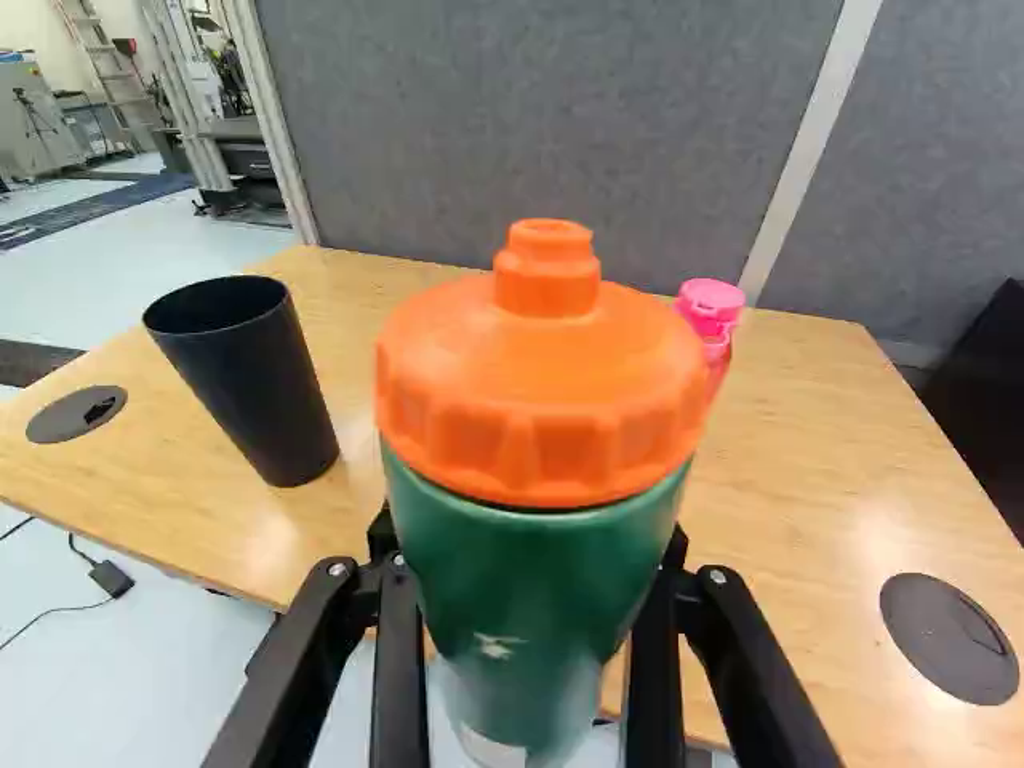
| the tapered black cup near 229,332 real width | 8.5 cm. |
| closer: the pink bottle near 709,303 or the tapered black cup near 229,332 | The tapered black cup. |
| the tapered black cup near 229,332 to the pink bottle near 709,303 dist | 33.0 cm. |
